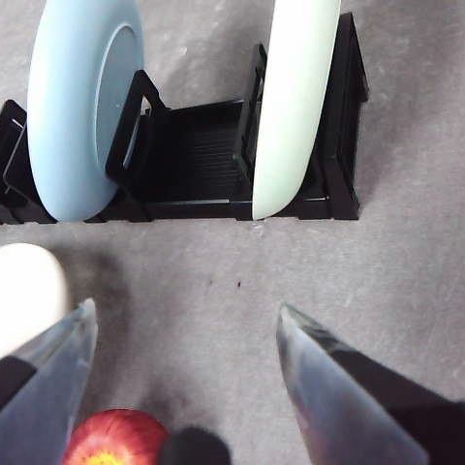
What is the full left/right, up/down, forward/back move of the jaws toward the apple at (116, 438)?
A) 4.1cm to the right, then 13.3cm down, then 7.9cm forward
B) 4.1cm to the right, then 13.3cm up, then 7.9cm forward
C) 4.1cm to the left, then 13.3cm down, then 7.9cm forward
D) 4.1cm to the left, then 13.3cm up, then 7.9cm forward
C
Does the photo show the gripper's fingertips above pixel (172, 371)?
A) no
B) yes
B
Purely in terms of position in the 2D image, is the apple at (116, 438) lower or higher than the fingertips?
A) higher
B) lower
B
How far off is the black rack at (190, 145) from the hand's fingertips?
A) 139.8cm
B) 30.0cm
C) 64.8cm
B
